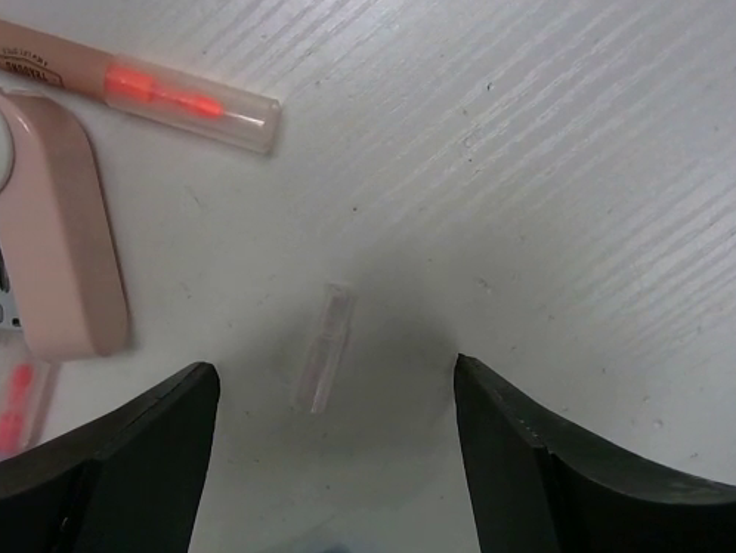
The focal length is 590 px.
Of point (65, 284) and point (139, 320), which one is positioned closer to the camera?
point (65, 284)

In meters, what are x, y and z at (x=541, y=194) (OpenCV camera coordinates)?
(0.042, -0.020, 0.142)

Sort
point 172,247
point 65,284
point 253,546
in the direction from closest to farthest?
1. point 65,284
2. point 172,247
3. point 253,546

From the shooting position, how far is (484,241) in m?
0.145

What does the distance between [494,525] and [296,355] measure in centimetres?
6.9

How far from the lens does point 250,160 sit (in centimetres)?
14.3

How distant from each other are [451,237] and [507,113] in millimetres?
32

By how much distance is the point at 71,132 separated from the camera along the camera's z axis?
0.442ft

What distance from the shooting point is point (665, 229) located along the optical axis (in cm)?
14.2

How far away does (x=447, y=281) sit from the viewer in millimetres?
148

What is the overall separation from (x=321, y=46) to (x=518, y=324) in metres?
0.083

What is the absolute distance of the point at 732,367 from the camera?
0.149 m

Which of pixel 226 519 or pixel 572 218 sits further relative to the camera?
pixel 226 519

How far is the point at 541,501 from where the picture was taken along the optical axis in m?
0.078

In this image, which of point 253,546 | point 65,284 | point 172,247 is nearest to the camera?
point 65,284

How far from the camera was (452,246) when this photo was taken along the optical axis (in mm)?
145

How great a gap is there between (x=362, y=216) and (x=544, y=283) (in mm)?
48

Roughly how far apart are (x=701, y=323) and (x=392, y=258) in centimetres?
7.9

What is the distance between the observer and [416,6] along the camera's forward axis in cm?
13.3

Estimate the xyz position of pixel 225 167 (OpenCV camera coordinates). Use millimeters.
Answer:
(-35, -27, 144)

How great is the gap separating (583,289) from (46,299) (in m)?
0.127

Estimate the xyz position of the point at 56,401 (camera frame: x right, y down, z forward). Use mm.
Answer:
(-88, 35, 161)
